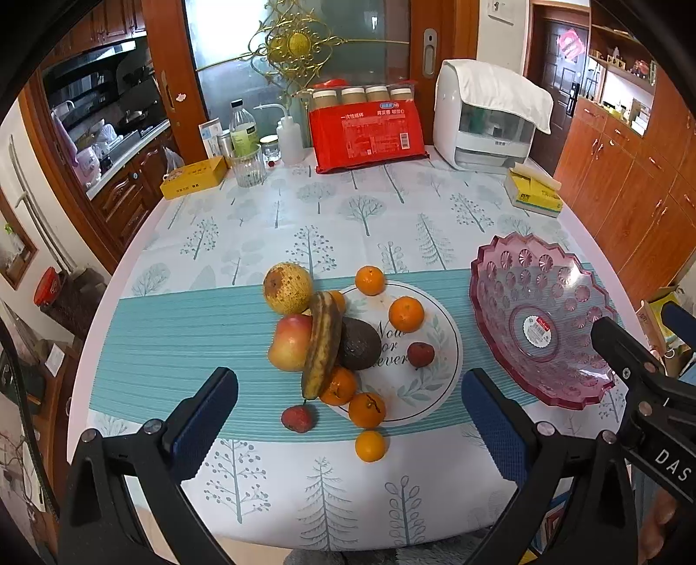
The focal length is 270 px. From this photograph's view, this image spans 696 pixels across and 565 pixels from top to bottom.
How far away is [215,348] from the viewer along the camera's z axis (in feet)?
1.102

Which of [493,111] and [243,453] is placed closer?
[243,453]

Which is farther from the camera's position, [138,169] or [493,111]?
[138,169]

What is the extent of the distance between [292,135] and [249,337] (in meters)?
0.515

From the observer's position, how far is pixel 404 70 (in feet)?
1.760

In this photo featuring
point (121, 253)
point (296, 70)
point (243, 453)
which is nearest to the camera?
point (243, 453)

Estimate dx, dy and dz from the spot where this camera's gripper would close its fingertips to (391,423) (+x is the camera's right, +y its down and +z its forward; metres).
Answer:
(0.051, 0.111, 0.143)

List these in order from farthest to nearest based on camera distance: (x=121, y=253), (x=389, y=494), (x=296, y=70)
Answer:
(x=121, y=253) > (x=296, y=70) > (x=389, y=494)

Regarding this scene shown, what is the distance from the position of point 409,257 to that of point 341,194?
219mm

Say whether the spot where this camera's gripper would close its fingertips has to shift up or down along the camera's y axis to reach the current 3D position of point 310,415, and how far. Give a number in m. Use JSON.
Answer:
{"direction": "down", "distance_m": 0.095}

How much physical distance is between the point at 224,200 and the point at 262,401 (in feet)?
1.568

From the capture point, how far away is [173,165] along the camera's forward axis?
146.7 cm

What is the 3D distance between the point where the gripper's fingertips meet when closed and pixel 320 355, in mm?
122

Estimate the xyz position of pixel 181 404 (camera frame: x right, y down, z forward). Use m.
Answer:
(-0.059, 0.039, 0.077)

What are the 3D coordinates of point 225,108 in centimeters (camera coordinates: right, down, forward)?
(-35.7, -54.9, 58.9)

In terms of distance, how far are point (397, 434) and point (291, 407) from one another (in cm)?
12.1

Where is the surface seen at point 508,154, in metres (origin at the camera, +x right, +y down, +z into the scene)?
(0.414, -0.359, 0.524)

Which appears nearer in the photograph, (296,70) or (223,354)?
(223,354)

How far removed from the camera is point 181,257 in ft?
1.470

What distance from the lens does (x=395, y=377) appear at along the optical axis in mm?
307

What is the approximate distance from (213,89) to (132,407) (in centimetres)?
80.6

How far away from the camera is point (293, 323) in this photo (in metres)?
0.289

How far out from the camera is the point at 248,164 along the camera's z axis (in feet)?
1.764

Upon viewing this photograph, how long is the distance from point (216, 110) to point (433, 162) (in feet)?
2.123

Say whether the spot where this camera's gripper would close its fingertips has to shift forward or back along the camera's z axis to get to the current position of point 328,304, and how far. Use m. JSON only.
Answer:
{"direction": "forward", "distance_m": 0.149}

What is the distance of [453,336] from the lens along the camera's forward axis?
0.334 metres

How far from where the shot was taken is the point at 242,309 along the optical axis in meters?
0.373
